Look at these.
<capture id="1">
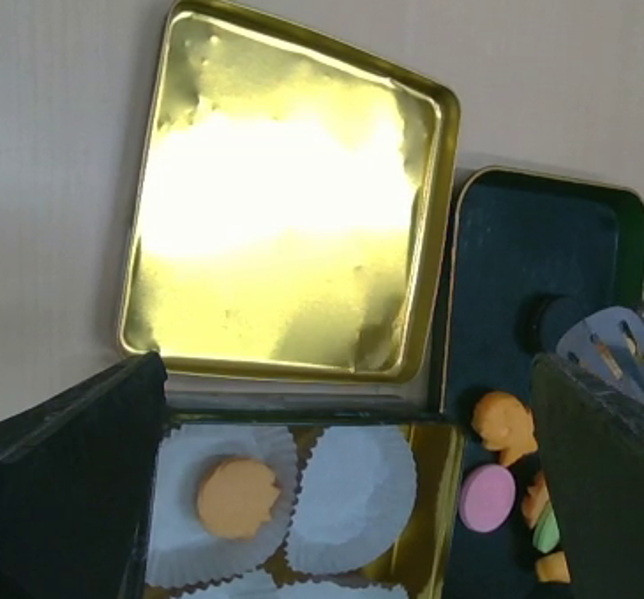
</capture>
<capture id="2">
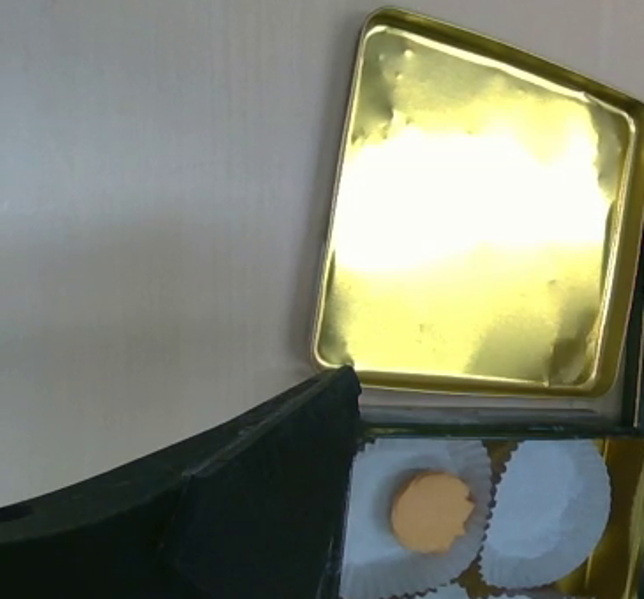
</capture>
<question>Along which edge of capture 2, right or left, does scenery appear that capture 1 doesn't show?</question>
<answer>left</answer>
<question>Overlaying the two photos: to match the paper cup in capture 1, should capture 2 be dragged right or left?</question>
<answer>left</answer>
